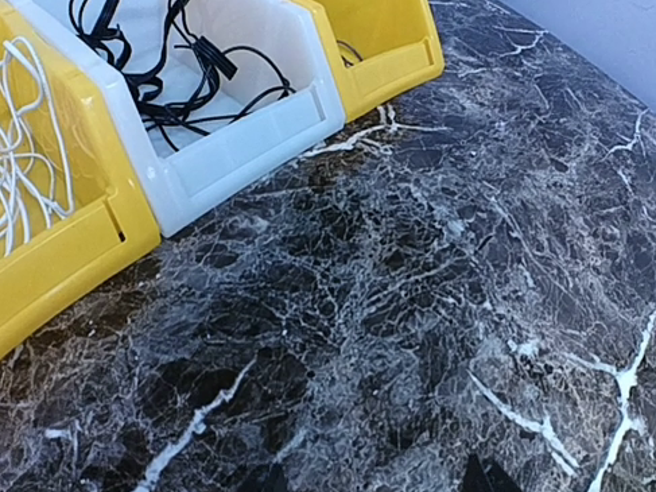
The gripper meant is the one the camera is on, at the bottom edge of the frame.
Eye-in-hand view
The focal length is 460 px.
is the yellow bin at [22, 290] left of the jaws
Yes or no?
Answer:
yes
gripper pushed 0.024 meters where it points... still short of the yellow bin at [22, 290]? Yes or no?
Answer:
yes
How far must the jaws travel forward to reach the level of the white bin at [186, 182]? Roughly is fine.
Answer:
~0.11 meters
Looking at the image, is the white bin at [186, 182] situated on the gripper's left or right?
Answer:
left
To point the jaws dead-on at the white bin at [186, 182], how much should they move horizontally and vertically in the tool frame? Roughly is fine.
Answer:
left by 0.08 meters; up by 0.04 meters
